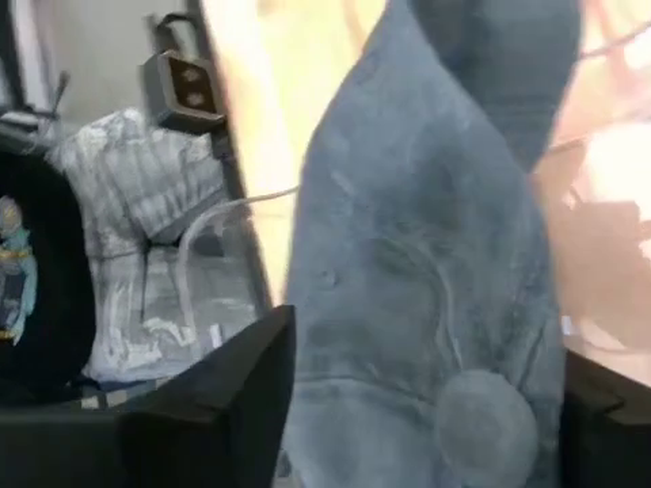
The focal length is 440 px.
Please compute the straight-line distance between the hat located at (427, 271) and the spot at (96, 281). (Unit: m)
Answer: Approx. 0.723 m
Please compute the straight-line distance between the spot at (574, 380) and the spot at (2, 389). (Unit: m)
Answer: Approx. 0.769 m
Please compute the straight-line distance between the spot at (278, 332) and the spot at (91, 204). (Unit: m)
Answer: Approx. 0.736 m
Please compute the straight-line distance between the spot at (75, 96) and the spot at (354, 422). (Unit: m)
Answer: Approx. 2.180 m
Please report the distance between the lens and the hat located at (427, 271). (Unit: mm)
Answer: Approx. 95 mm
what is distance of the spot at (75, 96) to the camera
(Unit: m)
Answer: Approx. 1.874 m
